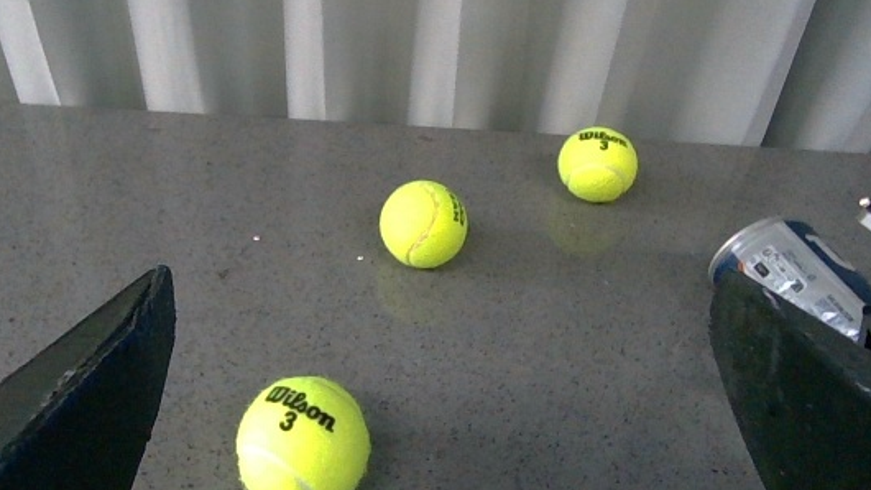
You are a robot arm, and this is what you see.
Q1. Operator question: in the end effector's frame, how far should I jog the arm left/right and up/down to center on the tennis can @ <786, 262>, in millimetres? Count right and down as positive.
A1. (+212, +155)

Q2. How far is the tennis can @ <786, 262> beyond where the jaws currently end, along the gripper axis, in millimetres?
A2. 197

